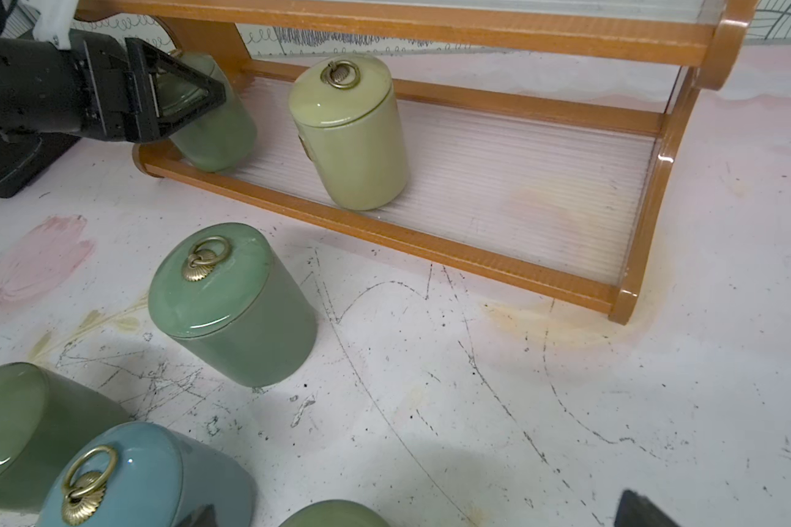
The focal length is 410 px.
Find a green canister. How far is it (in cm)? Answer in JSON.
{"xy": [345, 116], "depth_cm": 28.5}
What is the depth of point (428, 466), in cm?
25.7
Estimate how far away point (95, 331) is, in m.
0.362
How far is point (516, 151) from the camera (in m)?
0.369
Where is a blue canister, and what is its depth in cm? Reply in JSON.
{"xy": [142, 475], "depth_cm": 19.6}
